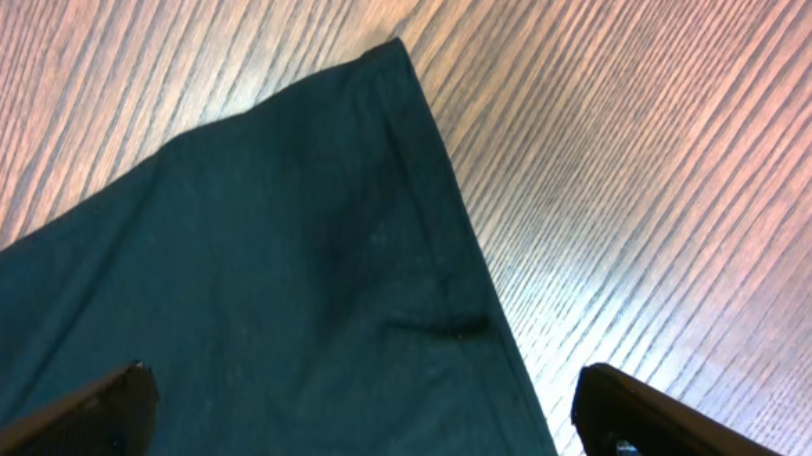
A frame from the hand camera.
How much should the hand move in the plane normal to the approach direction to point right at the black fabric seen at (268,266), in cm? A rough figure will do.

Move the gripper 5 centimetres left and 5 centimetres down.

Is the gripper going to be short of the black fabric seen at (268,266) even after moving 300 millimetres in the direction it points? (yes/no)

no

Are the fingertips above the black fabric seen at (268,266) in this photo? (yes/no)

No.

